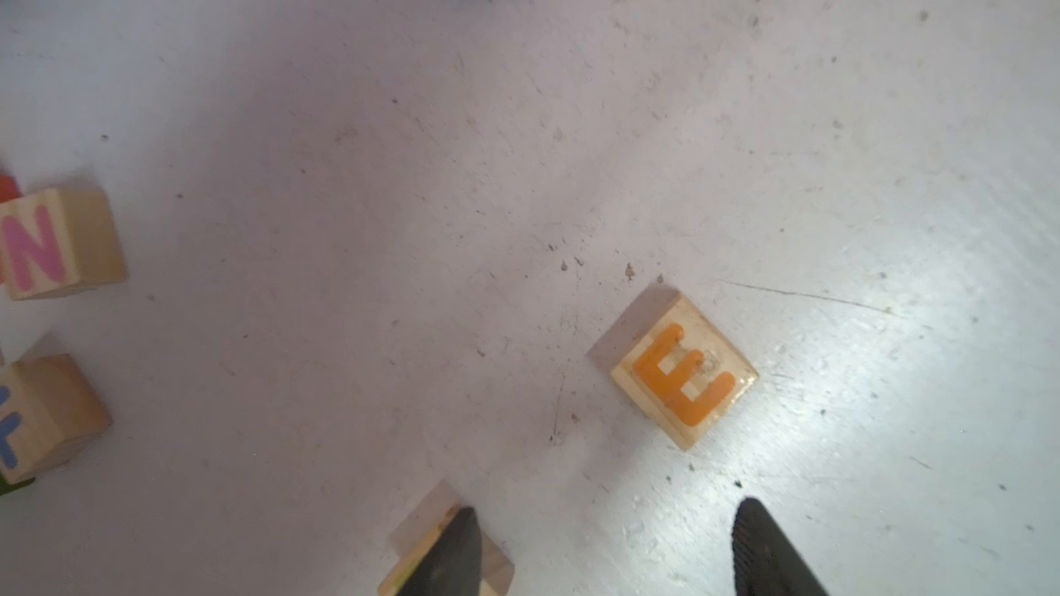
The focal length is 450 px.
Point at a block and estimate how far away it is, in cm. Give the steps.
Location: (682, 372)
Edges: (645, 334), (724, 414)
Size in pixels = sqrt((724 - 645)^2 + (414 - 334)^2) = 112 px
Real size ≈ 2.9 cm
Distance from the camera = focal length * real size / size in pixels = 450 * 2.9 / 112 = 11.7 cm
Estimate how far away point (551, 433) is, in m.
0.144
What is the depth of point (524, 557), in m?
0.148
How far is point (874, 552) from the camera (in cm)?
13.3
